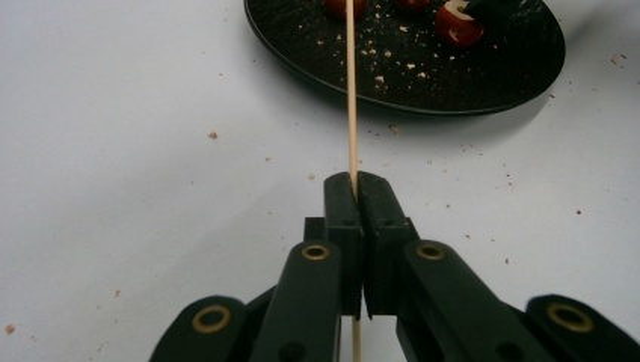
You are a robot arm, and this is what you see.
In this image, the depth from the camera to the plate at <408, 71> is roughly 19.5 cm.
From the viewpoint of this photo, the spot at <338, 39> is 20.8 cm away.
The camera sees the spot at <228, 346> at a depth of 5.1 cm.
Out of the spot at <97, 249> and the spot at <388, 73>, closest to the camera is the spot at <97, 249>.
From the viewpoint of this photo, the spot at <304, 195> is 15.6 cm away.
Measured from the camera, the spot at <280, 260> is 13.8 cm away.
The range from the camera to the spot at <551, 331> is 5.3 cm.
